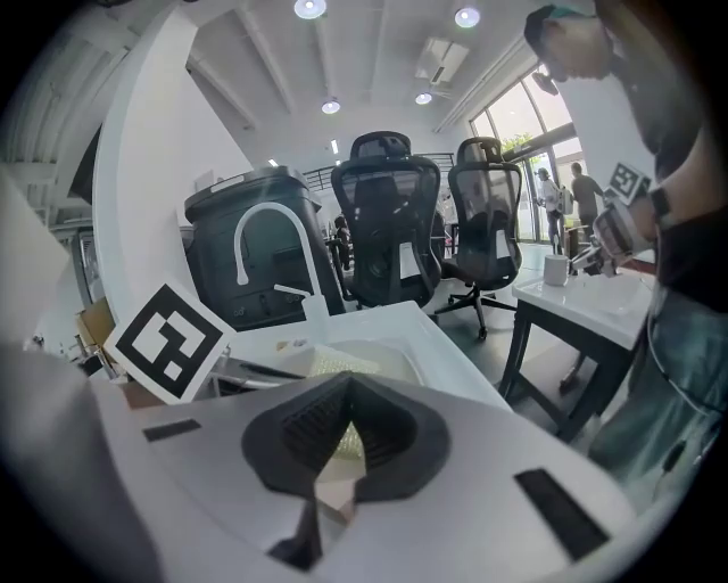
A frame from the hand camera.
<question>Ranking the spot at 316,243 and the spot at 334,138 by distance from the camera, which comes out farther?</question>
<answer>spot at 334,138</answer>
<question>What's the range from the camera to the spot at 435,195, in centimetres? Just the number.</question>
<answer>70.8</answer>
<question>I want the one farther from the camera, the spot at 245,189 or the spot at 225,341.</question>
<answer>spot at 245,189</answer>
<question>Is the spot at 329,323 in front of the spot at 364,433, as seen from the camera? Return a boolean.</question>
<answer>False</answer>
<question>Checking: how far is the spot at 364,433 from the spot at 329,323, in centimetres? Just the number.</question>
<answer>32.4</answer>
